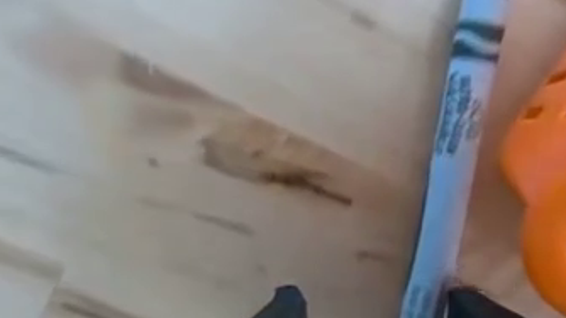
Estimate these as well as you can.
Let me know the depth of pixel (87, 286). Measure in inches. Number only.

4.5

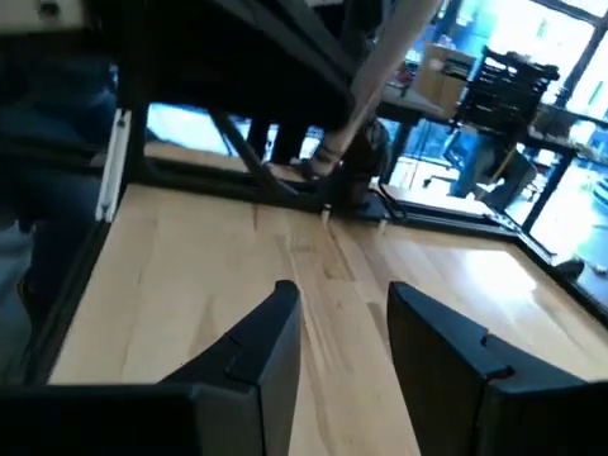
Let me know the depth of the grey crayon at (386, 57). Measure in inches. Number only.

4.0

